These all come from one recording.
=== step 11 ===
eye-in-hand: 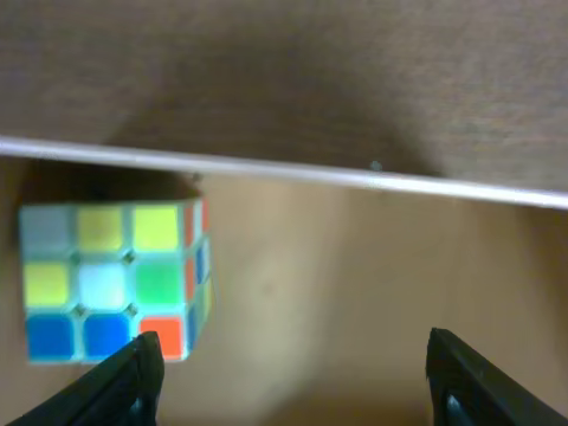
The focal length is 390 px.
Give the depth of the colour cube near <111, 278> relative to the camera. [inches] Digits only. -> 5.9
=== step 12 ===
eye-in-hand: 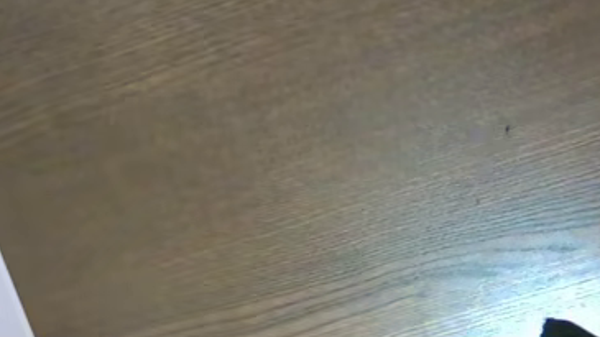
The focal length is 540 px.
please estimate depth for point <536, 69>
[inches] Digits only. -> 12.9
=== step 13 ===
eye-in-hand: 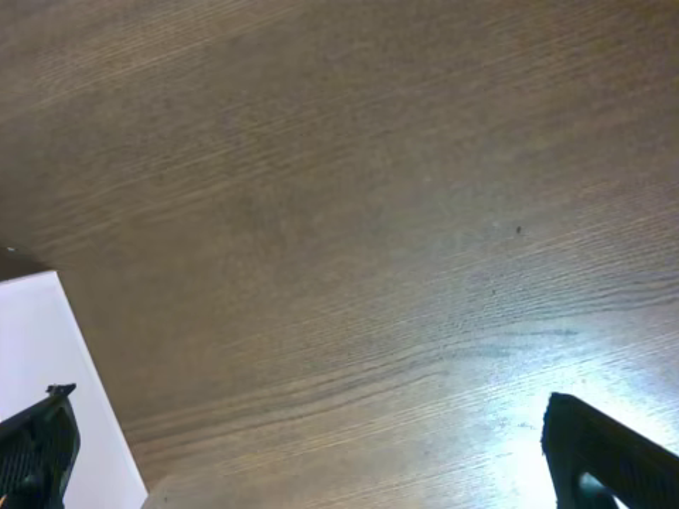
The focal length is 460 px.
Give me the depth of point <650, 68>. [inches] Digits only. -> 12.8
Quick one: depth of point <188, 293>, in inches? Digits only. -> 12.7
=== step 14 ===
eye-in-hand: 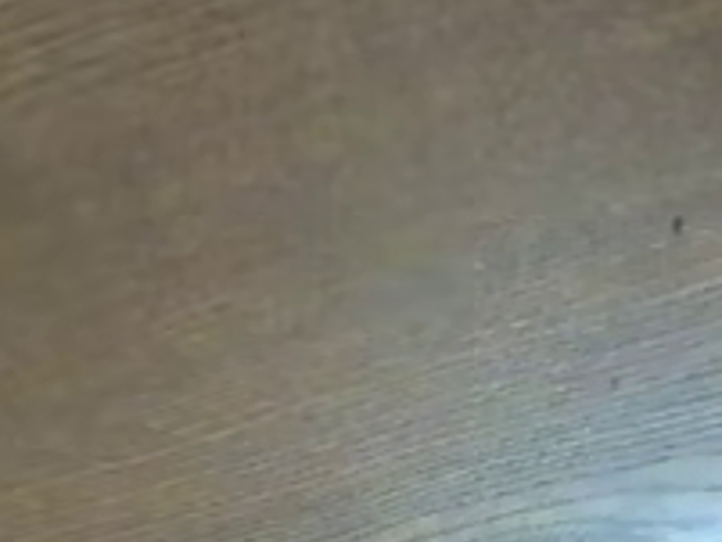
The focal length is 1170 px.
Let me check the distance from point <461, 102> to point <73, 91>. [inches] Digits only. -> 4.2
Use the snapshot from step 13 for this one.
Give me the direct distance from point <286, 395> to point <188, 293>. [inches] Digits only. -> 4.0
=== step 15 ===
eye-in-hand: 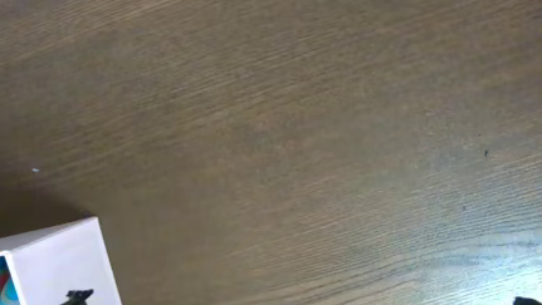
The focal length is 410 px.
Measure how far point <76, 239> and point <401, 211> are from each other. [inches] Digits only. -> 9.8
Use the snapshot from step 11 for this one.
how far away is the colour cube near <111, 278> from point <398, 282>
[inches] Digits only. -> 5.3
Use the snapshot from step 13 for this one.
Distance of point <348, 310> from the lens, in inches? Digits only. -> 13.0
